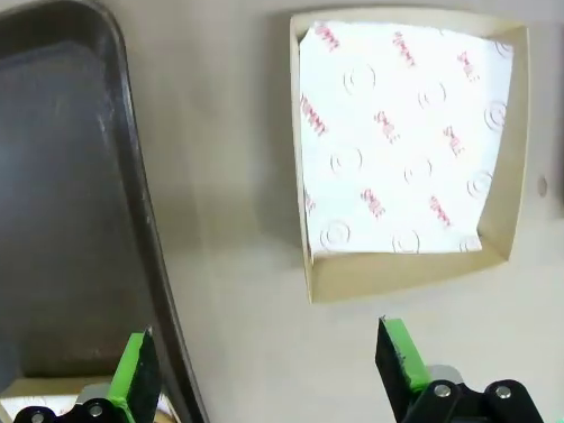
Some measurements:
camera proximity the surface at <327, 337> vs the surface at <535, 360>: surface at <327, 337>
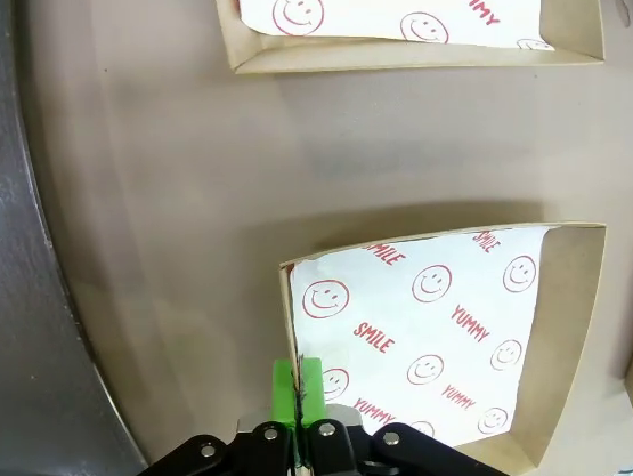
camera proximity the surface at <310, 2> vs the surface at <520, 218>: surface at <310, 2>
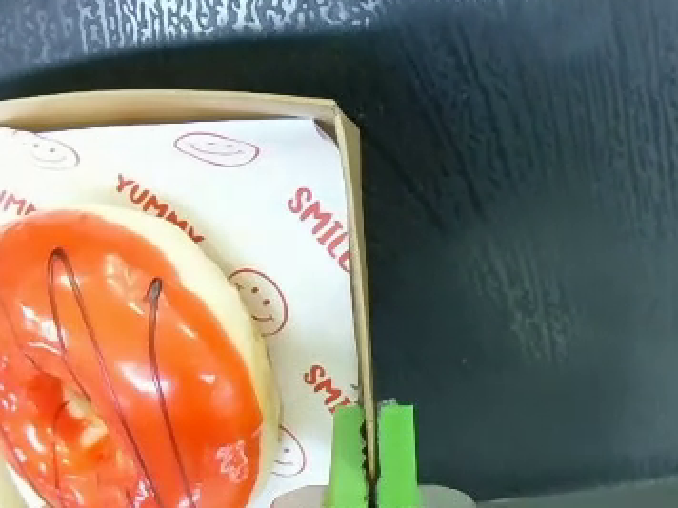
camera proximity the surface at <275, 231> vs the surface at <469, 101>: surface at <275, 231>
